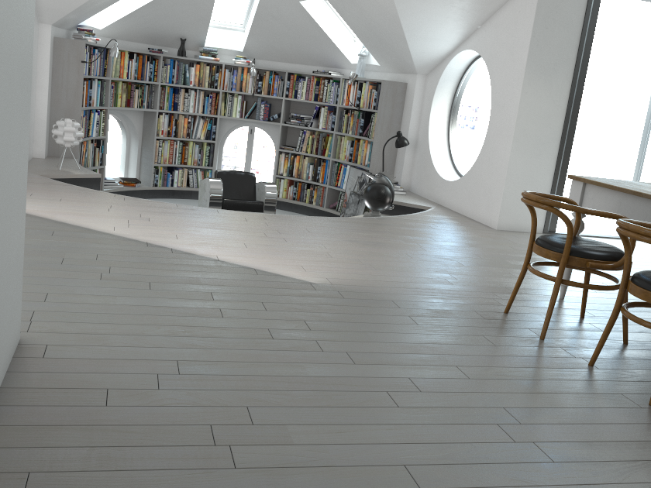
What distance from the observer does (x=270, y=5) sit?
907 centimetres

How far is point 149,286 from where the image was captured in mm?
3640

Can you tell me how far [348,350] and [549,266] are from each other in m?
2.87

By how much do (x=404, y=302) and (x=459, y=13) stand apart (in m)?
4.25

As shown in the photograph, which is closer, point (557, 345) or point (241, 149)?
point (557, 345)

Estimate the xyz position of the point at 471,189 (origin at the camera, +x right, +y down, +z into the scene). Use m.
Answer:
(1.55, -0.58, 7.36)

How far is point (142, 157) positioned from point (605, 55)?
16184 millimetres

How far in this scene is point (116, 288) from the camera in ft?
11.6

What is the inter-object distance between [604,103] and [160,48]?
1573cm

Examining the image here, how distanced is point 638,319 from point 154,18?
7.70 m

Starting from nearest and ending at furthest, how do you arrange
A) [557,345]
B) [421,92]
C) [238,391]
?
[238,391] < [557,345] < [421,92]

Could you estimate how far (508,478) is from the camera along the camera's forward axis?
7.30 feet

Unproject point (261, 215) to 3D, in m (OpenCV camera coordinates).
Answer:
(-0.56, -0.25, 5.98)

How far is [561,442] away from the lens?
8.27ft

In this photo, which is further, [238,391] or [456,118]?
[456,118]

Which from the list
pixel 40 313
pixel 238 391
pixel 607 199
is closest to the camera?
pixel 238 391

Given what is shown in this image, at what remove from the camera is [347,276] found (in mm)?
4356

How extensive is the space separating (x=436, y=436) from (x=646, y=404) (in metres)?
1.11

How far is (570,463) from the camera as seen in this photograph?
2.38 m

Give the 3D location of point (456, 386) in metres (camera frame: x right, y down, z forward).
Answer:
(0.54, 0.59, 2.88)

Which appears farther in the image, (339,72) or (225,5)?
(225,5)

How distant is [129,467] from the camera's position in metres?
1.98

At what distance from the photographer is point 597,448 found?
2.52m
